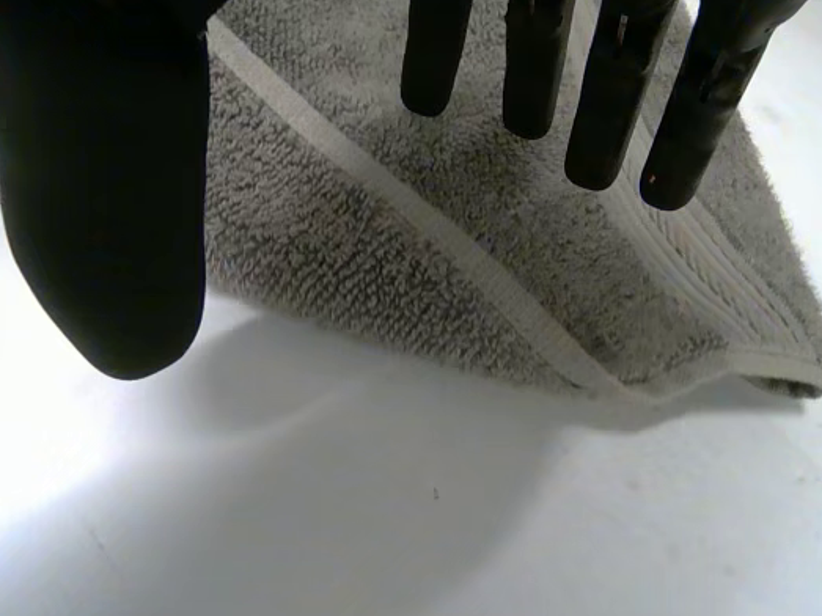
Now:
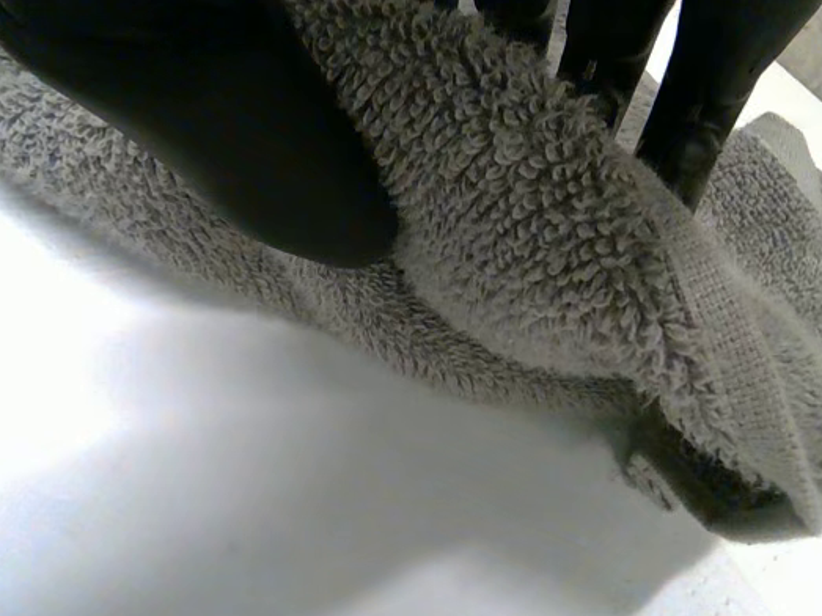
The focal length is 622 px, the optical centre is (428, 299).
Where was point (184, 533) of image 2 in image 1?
[181, 380]
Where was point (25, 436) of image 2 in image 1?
[20, 324]
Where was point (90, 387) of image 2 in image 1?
hidden
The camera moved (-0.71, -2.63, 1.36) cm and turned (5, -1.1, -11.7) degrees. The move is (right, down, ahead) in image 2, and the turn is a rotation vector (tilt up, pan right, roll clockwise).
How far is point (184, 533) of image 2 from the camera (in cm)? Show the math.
In image 1: (181, 380)
Lens distortion: small
With the camera's turn undone = (181, 380) rotated by (-5, 1.1, 11.7) degrees = (175, 384)
Parallax in y = 384 - 533 = -149 px
Pixels from centre = 384 - 299 = 85 px
Depth = (focal length * move down - pixels from centre * move ahead) / parallax = (622 * (-2.63) - 85 * 1.36) / (-149) = (-1635.86 - 115.6) / (-149) = -1751.46 / (-149) = 11.8 cm
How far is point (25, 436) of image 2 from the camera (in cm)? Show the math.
In image 1: (20, 324)
Lens distortion: small
With the camera's turn undone = (20, 324) rotated by (-5, 1.1, 11.7) degrees = (34, 296)
Parallax in y = 296 - 436 = -140 px
Pixels from centre = 296 - 299 = -3 px
Depth = (focal length * move down - pixels from centre * move ahead) / parallax = (622 * (-2.63) - (-3) * 1.36) / (-140) = (-1635.86 - (-4.08)) / (-140) = -1631.78 / (-140) = 11.7 cm
